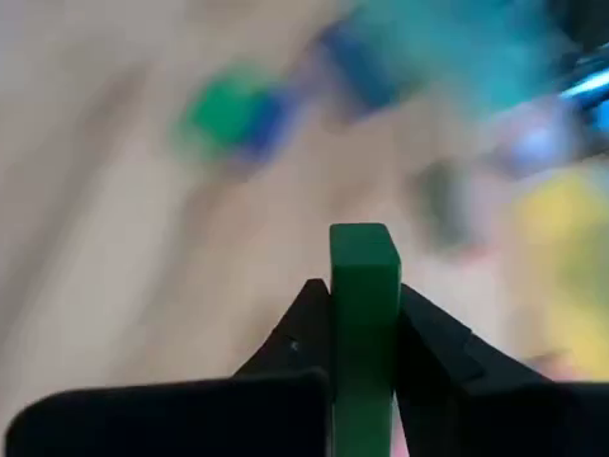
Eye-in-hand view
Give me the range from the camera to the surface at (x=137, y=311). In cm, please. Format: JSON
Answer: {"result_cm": 18.8}
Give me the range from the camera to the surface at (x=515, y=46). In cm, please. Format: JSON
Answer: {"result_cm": 52.7}
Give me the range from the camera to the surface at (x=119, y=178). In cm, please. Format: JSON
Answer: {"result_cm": 20.8}
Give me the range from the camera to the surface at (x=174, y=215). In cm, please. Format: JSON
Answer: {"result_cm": 21.6}
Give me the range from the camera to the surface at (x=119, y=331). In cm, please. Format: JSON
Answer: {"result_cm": 18.1}
